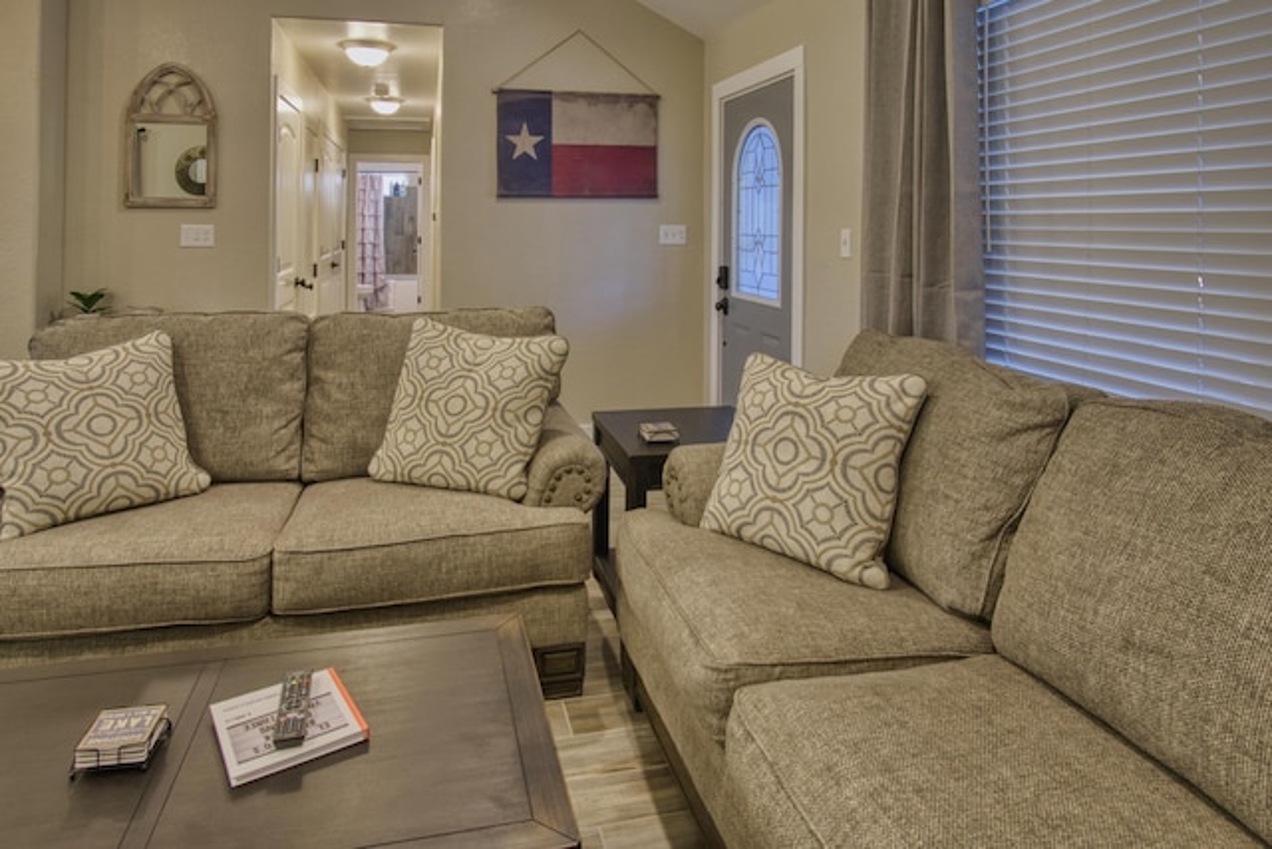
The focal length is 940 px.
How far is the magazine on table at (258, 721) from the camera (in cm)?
143.8
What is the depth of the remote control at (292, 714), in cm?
145.1
